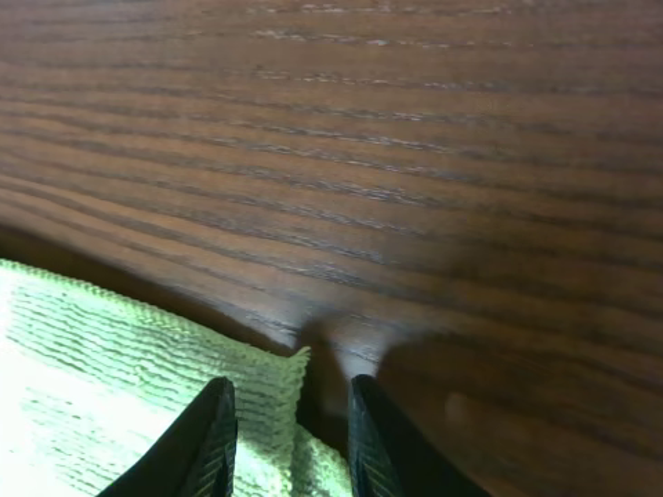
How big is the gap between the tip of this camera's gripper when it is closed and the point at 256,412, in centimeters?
1.3

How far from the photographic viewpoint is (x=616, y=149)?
0.09 meters

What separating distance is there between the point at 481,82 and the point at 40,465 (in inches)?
6.23

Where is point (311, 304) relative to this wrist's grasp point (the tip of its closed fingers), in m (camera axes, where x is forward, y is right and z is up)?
(0.011, 0.005, 0.021)

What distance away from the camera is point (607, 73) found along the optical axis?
0.280 feet

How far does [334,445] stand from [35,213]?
12.0cm

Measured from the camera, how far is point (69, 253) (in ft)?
0.44

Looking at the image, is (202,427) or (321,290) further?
(321,290)

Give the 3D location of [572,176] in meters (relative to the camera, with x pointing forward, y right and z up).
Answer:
(0.087, 0.044, 0.013)

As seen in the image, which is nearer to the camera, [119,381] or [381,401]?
[381,401]

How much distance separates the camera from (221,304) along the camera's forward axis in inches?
4.47

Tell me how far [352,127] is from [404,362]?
2.08 inches

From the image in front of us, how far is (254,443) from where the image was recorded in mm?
103

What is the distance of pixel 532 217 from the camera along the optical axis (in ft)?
0.29

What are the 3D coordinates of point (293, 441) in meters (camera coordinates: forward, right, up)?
(0.101, -0.009, -0.044)

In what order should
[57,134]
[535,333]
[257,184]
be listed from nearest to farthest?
[535,333] < [257,184] < [57,134]

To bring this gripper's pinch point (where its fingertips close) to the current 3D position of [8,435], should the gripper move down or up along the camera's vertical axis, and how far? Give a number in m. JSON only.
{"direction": "down", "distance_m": 0.025}

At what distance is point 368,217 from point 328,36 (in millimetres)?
43

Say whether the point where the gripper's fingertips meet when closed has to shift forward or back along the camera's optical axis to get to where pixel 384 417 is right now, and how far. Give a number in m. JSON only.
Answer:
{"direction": "back", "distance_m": 0.020}

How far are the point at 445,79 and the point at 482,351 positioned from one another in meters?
0.06

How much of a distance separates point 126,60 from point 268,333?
89 mm

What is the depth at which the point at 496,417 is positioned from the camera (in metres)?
0.09

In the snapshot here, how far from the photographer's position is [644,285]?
84mm

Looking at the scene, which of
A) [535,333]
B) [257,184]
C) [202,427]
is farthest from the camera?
[257,184]

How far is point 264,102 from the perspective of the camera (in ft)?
0.36

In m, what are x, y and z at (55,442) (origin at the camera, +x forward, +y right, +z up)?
(0.125, -0.082, -0.058)
